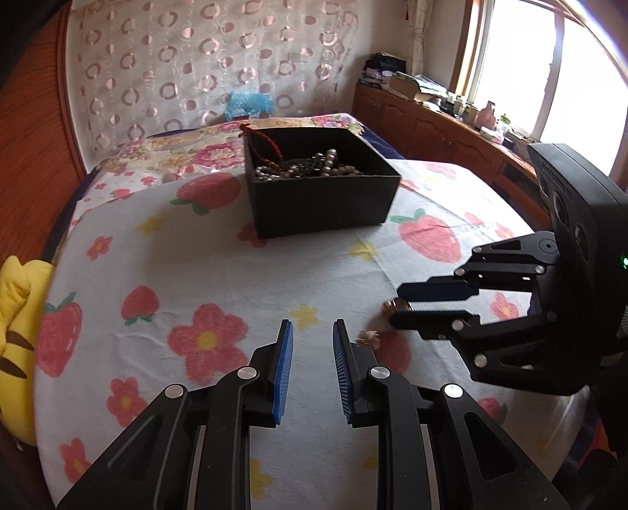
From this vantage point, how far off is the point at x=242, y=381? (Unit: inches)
2.9in
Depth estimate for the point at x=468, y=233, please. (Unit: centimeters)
25.1cm
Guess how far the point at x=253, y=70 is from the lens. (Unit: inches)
55.5in
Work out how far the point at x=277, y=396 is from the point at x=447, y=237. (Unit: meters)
0.242m
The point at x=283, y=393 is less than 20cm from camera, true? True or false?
True
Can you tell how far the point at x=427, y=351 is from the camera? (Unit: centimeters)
15.1cm
